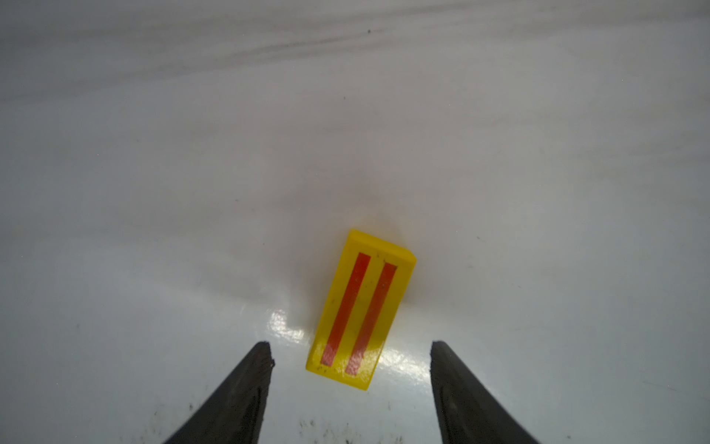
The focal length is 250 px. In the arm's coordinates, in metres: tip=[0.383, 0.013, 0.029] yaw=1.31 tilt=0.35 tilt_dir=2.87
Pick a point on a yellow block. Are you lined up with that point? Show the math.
Yellow block: pixel (375, 267)
Where the gripper would land: (352, 345)
Error right in the picture ≈ 0.010 m
Error up in the picture ≈ 0.032 m
Picture right, in the arm's axes = (cos(yaw), sin(yaw)) = (cos(1.31), sin(1.31)) = (0.258, 0.966)
Picture up, in the arm's axes = (-sin(yaw), cos(yaw)) = (-0.966, 0.258)
Move = error right × picture right + error up × picture up = 0.010 × (0.258, 0.966) + 0.032 × (-0.966, 0.258) = (-0.028, 0.018) m
Target = tip + move = (0.383, 0.013) + (-0.028, 0.018) = (0.355, 0.031) m
Distance to move = √((-0.028)² + 0.018²) = 0.033 m
Lined up (within 0.02 m)? 0.033 ≥ 0.02, so no
